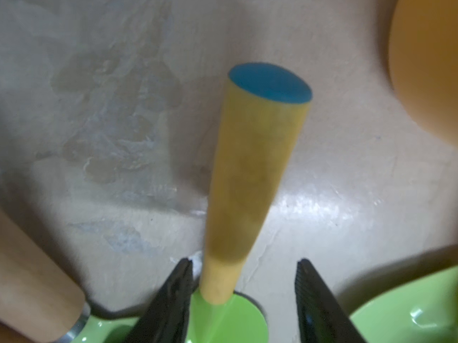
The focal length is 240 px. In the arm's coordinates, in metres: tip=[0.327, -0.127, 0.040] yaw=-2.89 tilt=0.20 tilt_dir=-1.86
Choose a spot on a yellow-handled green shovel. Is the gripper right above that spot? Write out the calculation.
Yellow-handled green shovel: at (251, 187)
Going straight down, the gripper lands at: (250, 264)
Gap right in the picture ≈ -0.001 m
Gap up in the picture ≈ 0.040 m
Picture right, in the arm's axes = (cos(yaw), sin(yaw)) = (cos(-2.89), sin(-2.89)) = (-0.969, -0.249)
Picture up, in the arm's axes = (-sin(yaw), cos(yaw)) = (0.249, -0.969)
Move = gap right × picture right + gap up × picture up = -0.001 × (-0.969, -0.249) + 0.040 × (0.249, -0.969) = (0.011, -0.039) m
Target = tip + move = (0.327, -0.127) + (0.011, -0.039) = (0.338, -0.166) m
Length of the move = √(0.011² + (-0.039)²) = 0.041 m
Lined up (within 0.02 m)? 0.041 ≥ 0.02, so no
